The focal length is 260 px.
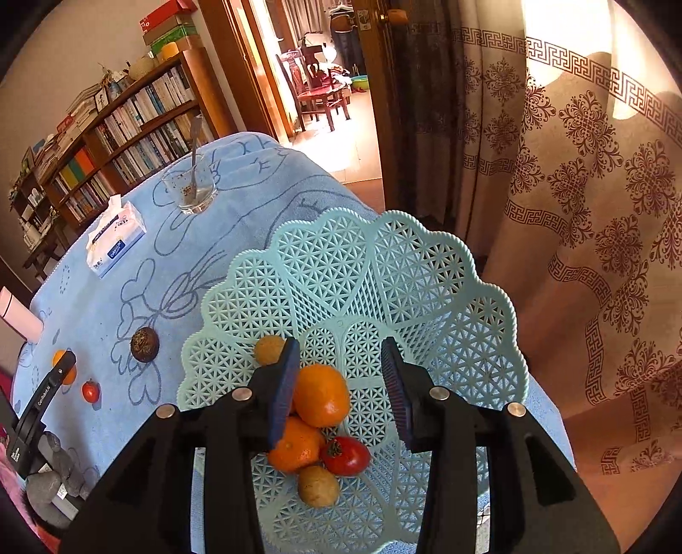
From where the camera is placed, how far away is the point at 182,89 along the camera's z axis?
811mm

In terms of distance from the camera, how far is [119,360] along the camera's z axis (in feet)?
0.731

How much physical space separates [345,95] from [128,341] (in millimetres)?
3265

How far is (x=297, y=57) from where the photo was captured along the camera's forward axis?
1.977 meters

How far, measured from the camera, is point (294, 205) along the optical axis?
0.911 feet

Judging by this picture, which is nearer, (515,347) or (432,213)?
(515,347)

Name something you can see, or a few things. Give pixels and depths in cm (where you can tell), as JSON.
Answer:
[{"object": "mint lattice basket", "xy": [384, 277], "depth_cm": 17.9}, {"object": "curtain", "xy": [597, 213]}, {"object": "red tomato", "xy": [345, 455], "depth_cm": 12.3}]

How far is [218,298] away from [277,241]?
0.208 feet

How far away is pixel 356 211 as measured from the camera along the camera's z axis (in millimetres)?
241

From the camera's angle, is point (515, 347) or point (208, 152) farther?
point (208, 152)

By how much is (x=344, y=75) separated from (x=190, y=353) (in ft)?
12.016

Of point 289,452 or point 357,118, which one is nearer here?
point 289,452

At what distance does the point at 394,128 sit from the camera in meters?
0.607

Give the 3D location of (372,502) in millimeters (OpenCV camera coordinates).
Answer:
(20, 127, 108)

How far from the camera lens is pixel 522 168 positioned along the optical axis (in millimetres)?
424

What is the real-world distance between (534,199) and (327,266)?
554mm

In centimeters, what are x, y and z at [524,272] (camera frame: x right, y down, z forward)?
(54.5, -1.8, 62.4)

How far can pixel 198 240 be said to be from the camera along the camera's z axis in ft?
1.004
